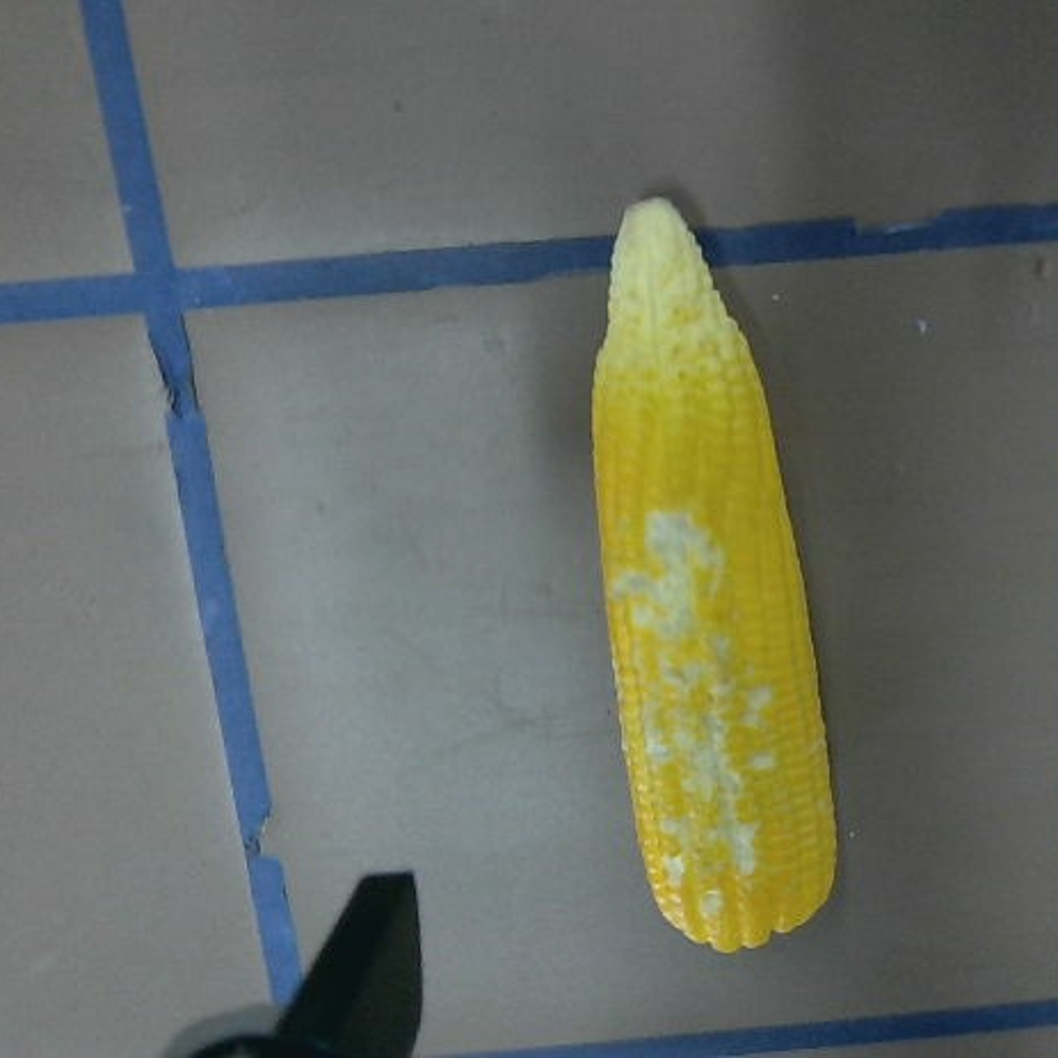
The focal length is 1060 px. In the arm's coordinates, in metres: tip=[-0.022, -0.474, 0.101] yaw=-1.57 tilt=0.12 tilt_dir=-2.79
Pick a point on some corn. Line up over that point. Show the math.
Corn: pixel (702, 576)
Spot straight below the gripper: (691, 676)
Offset right in the picture ≈ 0.003 m
Offset up in the picture ≈ 0.024 m
Picture right, in the arm's axes = (cos(yaw), sin(yaw)) = (cos(-1.57), sin(-1.57)) = (0.001, -1.000)
Picture up, in the arm's axes = (-sin(yaw), cos(yaw)) = (1.000, 0.001)
Move = offset right · picture right + offset up · picture up = 0.003 · (0.001, -1.000) + 0.024 · (1.000, 0.001) = (0.024, -0.003) m
Target = tip + move = (-0.022, -0.474) + (0.024, -0.003) = (0.002, -0.477) m
Distance to move = √(0.024² + (-0.003)²) = 0.024 m
Already lined up (within 0.02 m)? 0.024 ≥ 0.02, so no
